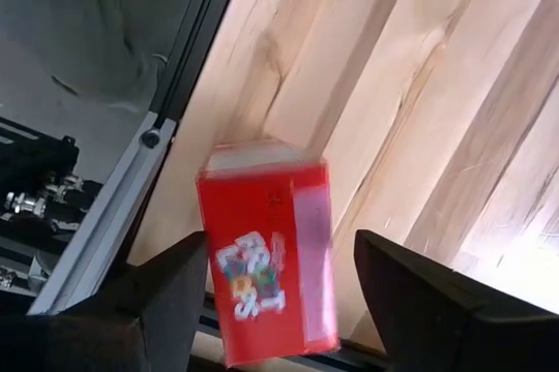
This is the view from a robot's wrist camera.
Q1. In the wrist camera image, what side-to-side and up-down translation aligns the tool tip with the red cereal box at column 270, row 253 in cm?
A1. left by 0.5, then down by 0.4

